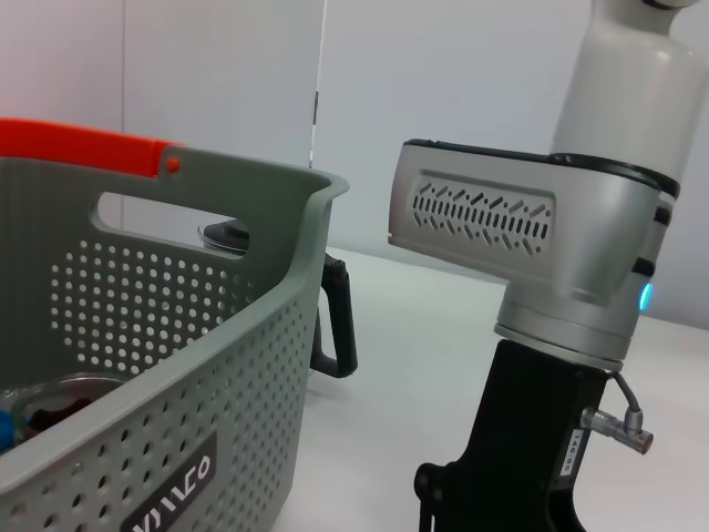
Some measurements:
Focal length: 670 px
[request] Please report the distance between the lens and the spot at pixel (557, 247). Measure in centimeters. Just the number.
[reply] 25.1
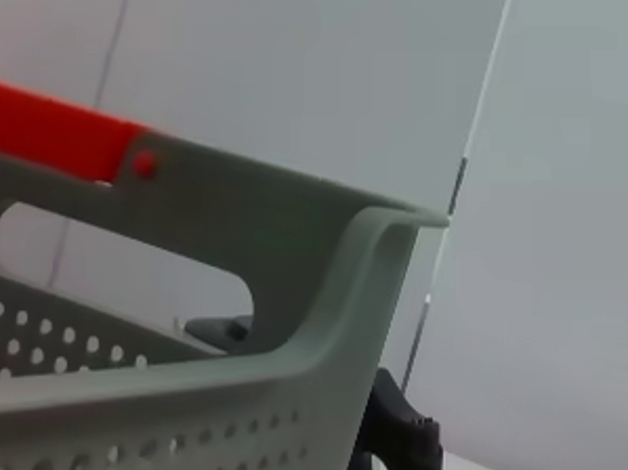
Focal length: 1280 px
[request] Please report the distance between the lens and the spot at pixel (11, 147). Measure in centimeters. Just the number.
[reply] 45.4
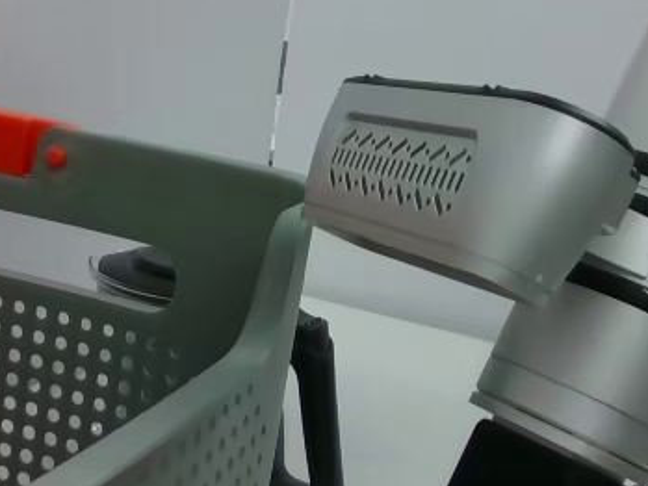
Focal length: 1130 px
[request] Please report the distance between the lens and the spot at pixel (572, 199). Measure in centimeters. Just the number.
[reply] 25.1
